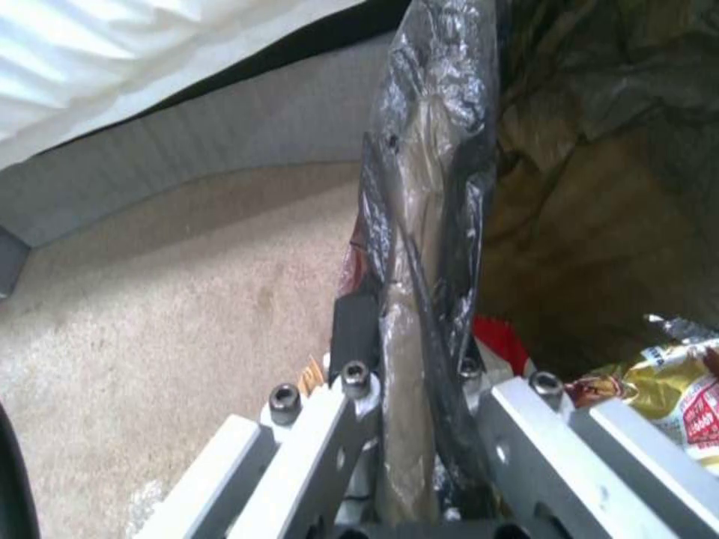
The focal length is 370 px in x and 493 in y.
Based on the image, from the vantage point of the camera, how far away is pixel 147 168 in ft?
2.212

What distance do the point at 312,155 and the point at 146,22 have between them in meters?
0.326

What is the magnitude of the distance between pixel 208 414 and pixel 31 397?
0.315 metres

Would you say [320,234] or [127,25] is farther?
[320,234]

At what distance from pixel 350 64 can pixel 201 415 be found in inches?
18.02

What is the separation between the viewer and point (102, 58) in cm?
41.6

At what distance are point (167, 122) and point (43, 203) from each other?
273 millimetres

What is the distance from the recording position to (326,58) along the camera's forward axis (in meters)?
0.532

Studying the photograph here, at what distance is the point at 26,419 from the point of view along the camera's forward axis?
58.7 centimetres

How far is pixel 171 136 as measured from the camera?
25.17 inches

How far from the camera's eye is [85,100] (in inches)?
17.62

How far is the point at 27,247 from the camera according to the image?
700 mm

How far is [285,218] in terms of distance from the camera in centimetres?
67.0

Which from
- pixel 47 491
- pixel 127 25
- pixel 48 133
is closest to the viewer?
pixel 127 25

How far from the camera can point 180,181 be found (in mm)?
715

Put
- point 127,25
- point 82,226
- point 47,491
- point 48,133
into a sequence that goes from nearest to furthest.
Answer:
point 127,25 < point 48,133 < point 47,491 < point 82,226

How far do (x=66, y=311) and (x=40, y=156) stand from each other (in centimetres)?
20.2

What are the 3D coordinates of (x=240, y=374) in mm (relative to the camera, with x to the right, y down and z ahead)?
(-182, 119, 569)

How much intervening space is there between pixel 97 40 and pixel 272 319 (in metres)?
0.351

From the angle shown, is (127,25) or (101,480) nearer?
(127,25)

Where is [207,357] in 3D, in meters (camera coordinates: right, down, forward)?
(-0.243, 0.102, 0.587)

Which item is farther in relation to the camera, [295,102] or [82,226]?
[82,226]

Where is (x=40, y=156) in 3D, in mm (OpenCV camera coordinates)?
(-519, -144, 593)
